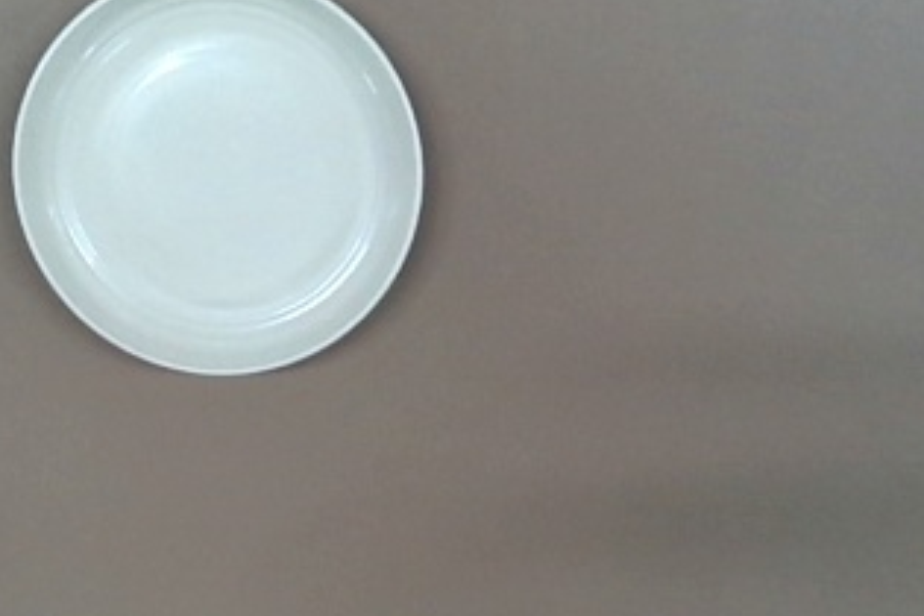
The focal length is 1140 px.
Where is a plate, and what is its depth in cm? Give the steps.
Position in the image: (215, 156)
Endpoints: (13, 170), (420, 170)
Size in the image = 420 - 13 = 407 px
Physical size ≈ 19.8 cm
Depth = focal length · physical size / size in the image = 1140 · 19.8 / 407 = 55.5 cm
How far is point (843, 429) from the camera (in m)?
0.616
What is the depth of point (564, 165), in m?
0.578
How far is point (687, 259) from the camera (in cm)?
59.1
